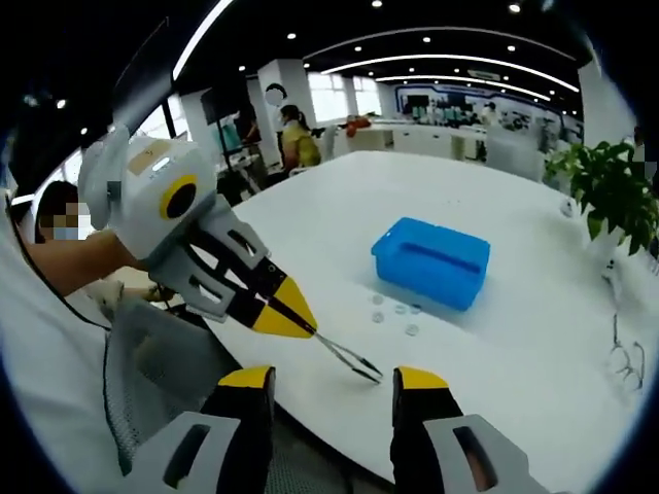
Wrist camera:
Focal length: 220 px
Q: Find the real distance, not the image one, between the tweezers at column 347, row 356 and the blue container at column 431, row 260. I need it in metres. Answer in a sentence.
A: The actual distance between the tweezers at column 347, row 356 and the blue container at column 431, row 260 is close to 0.220 metres.
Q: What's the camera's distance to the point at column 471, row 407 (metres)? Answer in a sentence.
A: From the lens, the point at column 471, row 407 is about 0.162 metres away.
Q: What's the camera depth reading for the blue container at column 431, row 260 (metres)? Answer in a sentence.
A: The camera is separated from the blue container at column 431, row 260 by 0.352 metres.
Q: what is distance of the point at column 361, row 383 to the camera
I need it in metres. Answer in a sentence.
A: From the lens, the point at column 361, row 383 is about 0.218 metres away.
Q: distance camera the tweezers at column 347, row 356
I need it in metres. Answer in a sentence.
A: In camera coordinates, the tweezers at column 347, row 356 have a depth of 0.249 metres.
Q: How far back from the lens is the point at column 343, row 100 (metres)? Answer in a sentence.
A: The camera sees the point at column 343, row 100 at a depth of 4.793 metres.
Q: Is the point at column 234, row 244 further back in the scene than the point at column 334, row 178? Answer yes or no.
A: no
